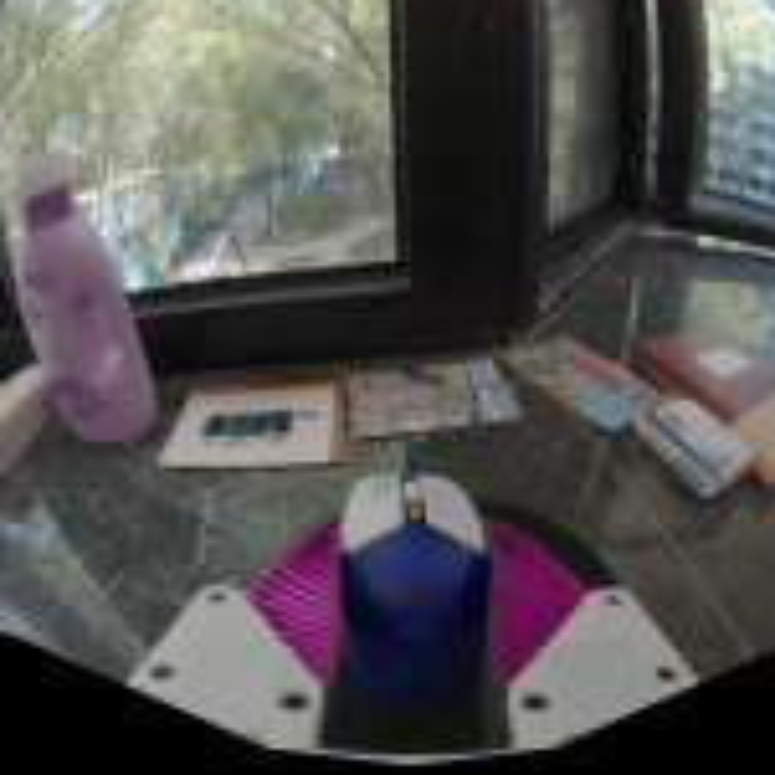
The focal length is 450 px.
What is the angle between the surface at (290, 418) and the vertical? 90 degrees
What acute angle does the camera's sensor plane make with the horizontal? 55 degrees
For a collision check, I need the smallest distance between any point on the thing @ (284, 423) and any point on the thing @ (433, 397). 0.009 metres
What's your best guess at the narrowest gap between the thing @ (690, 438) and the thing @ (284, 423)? 0.245 metres
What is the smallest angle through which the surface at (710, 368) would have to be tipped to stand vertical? 89 degrees
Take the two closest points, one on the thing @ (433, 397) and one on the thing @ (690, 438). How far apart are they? 0.102 metres
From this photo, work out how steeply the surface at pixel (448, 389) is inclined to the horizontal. 1 degree
